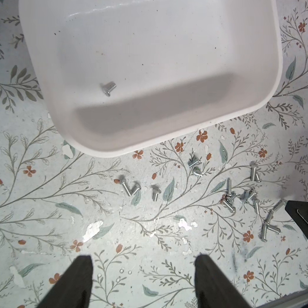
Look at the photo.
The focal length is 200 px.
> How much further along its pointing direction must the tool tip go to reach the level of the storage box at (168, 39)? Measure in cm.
21.1
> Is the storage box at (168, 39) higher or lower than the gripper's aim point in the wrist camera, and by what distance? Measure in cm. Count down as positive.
-9.5
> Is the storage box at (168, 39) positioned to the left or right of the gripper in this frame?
right
